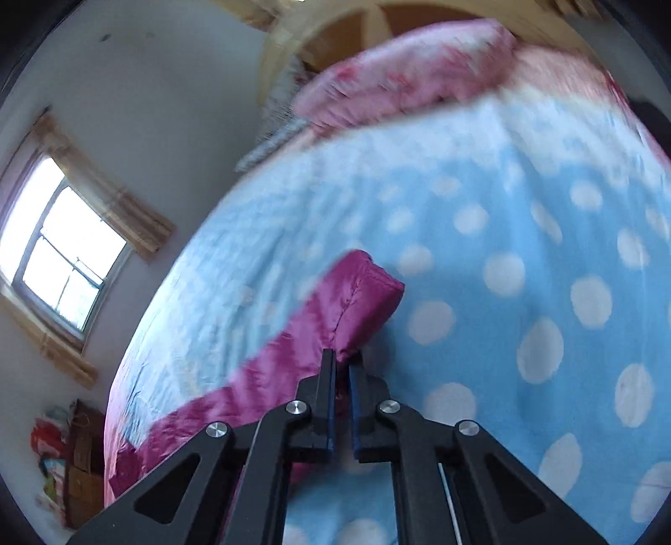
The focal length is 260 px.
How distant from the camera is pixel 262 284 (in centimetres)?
32.8

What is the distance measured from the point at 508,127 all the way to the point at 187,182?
208.7 cm

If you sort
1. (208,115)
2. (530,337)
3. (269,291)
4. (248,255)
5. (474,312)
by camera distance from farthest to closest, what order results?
(208,115), (248,255), (269,291), (474,312), (530,337)

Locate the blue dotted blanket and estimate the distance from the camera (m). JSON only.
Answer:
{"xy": [482, 234], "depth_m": 0.166}

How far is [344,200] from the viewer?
31.9 cm

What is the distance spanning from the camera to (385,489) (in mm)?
118

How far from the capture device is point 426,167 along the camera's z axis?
0.830ft

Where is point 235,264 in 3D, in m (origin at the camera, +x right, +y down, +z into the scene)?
(-0.177, -0.044, 0.427)

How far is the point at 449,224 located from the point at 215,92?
198.3 centimetres

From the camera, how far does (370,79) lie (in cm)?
35.8

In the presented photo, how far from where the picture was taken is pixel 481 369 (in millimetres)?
121

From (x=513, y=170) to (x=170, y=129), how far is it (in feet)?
7.368

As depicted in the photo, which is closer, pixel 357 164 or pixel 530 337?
pixel 530 337

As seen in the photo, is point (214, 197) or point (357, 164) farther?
point (214, 197)

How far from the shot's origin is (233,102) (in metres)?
1.334

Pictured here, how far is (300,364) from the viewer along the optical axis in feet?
0.555

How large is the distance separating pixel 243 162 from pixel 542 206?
1.221 m

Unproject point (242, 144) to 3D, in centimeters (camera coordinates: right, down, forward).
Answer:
(-79.0, -121.3, 179.5)
